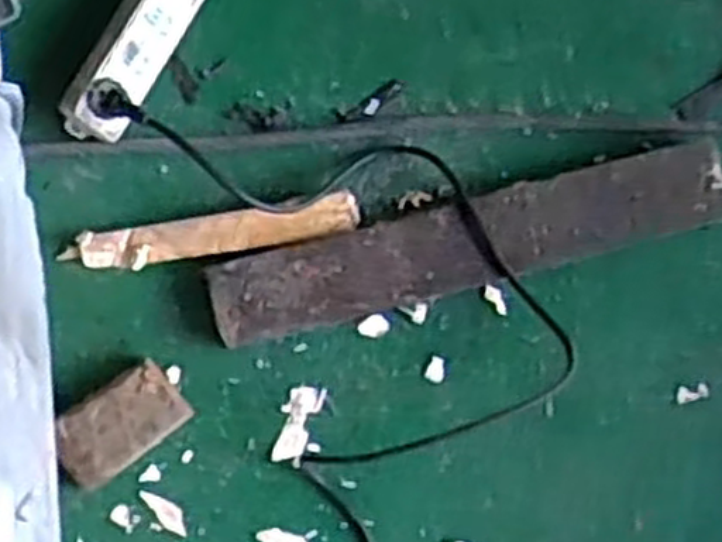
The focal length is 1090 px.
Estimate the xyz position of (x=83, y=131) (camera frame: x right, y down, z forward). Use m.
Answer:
(-0.245, -0.123, 0.971)

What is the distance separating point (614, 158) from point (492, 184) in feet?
0.382

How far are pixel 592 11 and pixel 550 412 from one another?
39.2 centimetres

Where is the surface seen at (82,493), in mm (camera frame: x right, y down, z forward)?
(-238, 190, 927)

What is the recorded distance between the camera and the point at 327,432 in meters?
0.957

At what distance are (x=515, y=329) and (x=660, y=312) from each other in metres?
0.138

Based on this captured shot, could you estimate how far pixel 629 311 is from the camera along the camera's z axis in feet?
3.269

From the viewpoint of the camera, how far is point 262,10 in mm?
1028

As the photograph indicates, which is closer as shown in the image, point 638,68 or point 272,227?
point 272,227

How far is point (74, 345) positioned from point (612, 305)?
1.582 ft

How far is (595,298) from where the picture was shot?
3.253 feet

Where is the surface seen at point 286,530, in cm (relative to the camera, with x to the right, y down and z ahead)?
(-6.4, 22.4, 94.0)

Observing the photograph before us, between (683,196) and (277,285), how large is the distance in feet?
1.233

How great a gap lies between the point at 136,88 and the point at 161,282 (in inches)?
6.81

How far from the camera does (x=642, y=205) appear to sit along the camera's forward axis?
0.980 meters

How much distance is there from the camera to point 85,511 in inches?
36.53

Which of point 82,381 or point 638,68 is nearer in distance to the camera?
point 82,381

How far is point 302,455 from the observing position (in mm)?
950

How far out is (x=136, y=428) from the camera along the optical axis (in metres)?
0.921

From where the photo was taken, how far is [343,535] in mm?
937

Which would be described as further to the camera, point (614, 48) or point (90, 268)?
point (614, 48)
